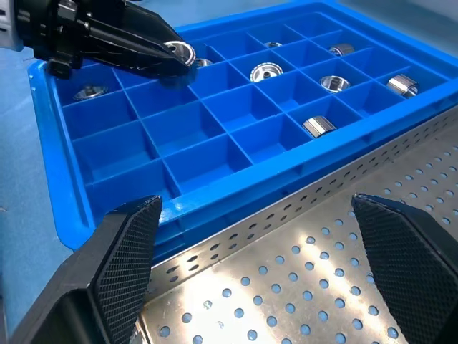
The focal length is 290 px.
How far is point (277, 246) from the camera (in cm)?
21.2
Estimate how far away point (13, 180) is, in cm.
25.9
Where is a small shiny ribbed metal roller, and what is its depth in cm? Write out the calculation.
Pixel: (317, 125)
Opposite edges: (307, 130), (328, 121)
Span in pixels = √((328 - 307)² + (130 - 121)²) = 23 px
True span ≈ 2.1 cm
Distance = focal length · true span / span in pixels = 290 · 2.1 / 23 = 26.5 cm
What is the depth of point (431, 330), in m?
0.064
